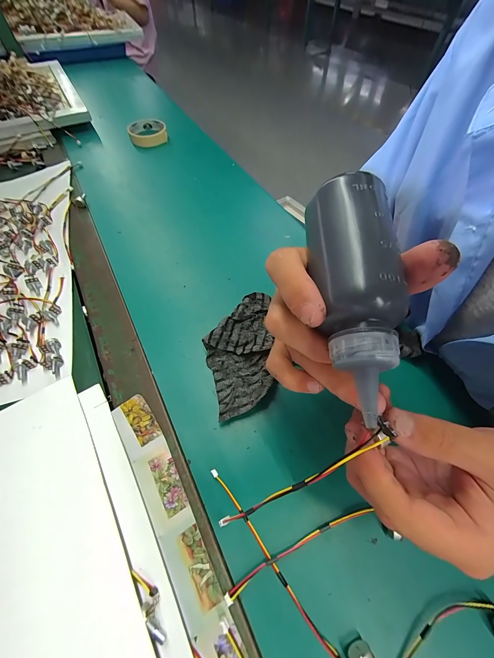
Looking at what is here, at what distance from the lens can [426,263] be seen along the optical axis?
11.4 cm

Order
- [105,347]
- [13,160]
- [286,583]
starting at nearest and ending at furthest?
[286,583] < [105,347] < [13,160]

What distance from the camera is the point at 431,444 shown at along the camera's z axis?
133 millimetres

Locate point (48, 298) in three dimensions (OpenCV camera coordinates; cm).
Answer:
(-28.7, -4.3, 37.7)

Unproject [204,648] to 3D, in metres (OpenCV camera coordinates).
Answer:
(-0.031, 0.231, 0.189)

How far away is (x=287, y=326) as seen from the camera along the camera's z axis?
141mm

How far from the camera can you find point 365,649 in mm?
183

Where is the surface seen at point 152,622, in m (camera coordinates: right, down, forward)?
(-0.064, 0.201, 0.179)

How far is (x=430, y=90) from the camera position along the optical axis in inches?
9.04

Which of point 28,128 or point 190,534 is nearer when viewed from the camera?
point 190,534

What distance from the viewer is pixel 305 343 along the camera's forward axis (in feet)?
0.457

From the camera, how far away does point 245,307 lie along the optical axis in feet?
1.086

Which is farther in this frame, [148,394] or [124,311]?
[124,311]

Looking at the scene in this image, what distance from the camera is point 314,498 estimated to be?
0.238 meters

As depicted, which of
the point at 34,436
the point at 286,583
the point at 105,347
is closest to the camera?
the point at 286,583

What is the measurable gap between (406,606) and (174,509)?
198 mm

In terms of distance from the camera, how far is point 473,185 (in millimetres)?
202

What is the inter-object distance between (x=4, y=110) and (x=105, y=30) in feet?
2.325

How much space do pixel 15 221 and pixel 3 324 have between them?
232mm

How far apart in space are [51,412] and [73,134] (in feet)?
2.218

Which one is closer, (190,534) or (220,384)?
(190,534)

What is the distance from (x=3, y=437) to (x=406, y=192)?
458 mm

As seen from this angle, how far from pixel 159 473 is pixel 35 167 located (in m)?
0.693
